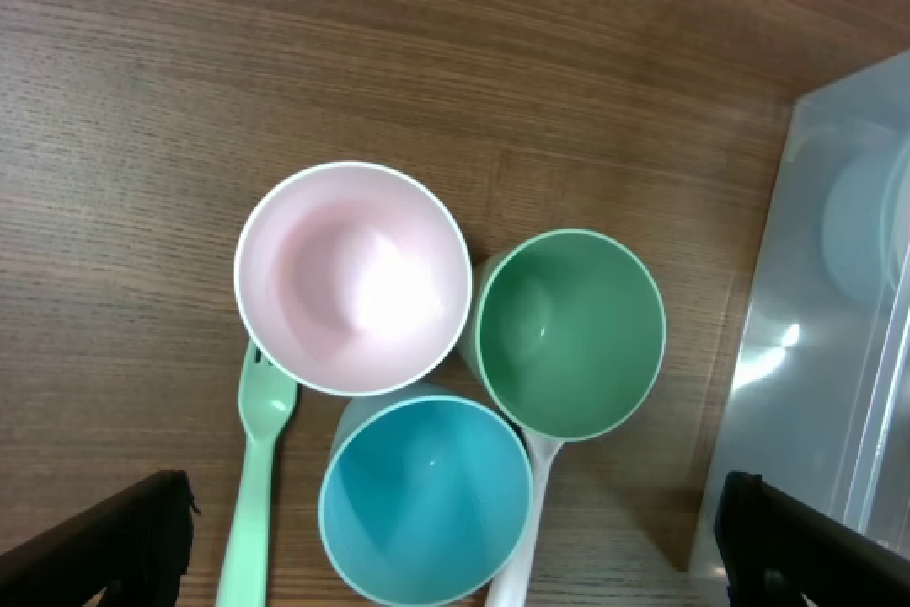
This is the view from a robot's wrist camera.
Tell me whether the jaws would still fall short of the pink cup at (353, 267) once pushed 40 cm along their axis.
no
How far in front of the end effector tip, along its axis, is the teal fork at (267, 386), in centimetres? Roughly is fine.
13 cm
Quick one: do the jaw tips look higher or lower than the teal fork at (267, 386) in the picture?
lower
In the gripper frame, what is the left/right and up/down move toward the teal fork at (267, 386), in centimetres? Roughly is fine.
9 cm to the left, then 7 cm down
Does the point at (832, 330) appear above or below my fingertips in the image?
above
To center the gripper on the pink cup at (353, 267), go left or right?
left
